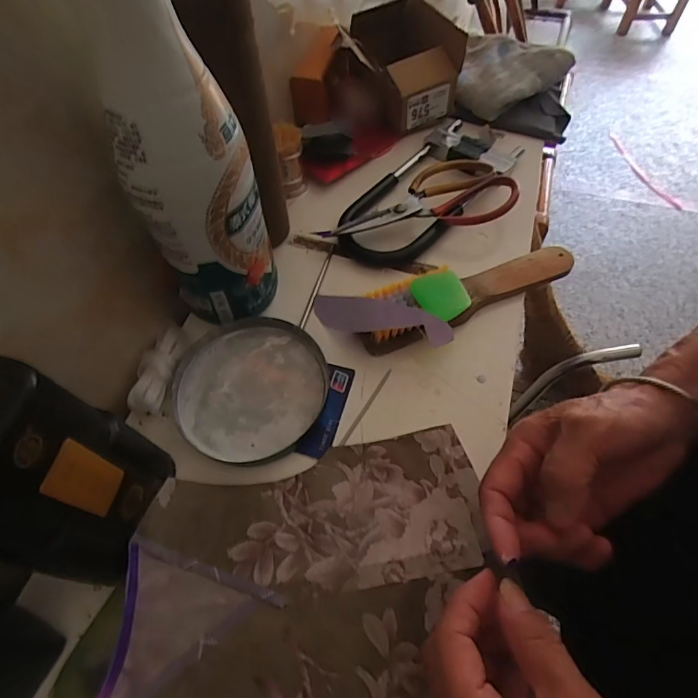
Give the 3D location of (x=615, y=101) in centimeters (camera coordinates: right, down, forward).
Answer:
(123.9, -115.3, 206.2)

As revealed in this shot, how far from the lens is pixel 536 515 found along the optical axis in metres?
0.280

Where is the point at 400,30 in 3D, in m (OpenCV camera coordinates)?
(0.066, -0.415, 0.577)

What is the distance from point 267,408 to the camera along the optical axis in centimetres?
36.5

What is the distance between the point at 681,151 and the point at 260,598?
2353 millimetres

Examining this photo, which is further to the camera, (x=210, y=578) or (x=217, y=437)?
(x=217, y=437)

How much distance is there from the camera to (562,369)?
0.682 metres

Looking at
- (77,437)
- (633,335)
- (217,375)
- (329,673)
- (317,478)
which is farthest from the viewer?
(633,335)

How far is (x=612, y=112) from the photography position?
2.021 metres

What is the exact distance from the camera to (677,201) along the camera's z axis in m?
1.710

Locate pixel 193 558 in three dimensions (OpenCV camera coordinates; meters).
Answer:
(-0.103, 0.138, 0.291)

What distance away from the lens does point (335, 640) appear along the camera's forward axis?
0.271m

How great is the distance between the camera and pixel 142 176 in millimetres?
272

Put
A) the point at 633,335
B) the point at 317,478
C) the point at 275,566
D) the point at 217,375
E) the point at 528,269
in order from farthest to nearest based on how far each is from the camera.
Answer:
1. the point at 633,335
2. the point at 528,269
3. the point at 217,375
4. the point at 317,478
5. the point at 275,566

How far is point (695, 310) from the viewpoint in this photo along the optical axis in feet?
4.756

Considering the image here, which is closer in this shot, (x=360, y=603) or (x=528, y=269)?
(x=360, y=603)

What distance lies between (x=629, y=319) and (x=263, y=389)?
4.800 ft

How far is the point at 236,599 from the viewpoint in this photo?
27.5 centimetres

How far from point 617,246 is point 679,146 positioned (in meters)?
0.688

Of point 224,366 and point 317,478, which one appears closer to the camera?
point 317,478

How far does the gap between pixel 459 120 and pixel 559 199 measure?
1415mm

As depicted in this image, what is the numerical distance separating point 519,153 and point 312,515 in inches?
18.20

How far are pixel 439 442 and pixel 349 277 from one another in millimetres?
195
